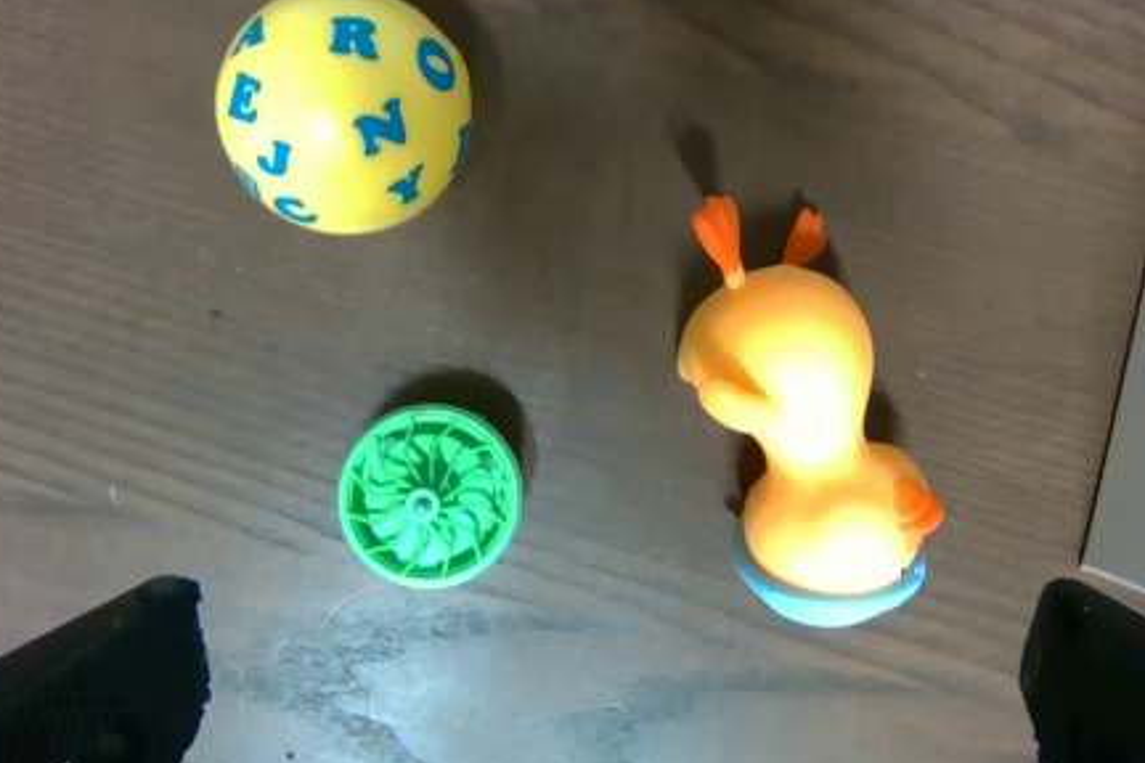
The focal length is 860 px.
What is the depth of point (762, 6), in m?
0.278
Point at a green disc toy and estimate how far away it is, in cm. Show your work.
Location: (428, 488)
Edge pixels: (340, 496), (520, 496)
Size in the image = 520 − 340 = 180 px
Actual size ≈ 5.0 cm
Depth = focal length × actual size / size in the image = 860 × 5.0 / 180 = 23.9 cm
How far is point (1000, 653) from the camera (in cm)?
27.8
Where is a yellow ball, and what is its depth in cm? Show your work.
Location: (345, 96)
Edge pixels: (216, 107), (470, 107)
Size in the image = 470 − 216 = 254 px
Actual size ≈ 6.3 cm
Depth = focal length × actual size / size in the image = 860 × 6.3 / 254 = 21.3 cm
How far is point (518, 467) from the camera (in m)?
0.245
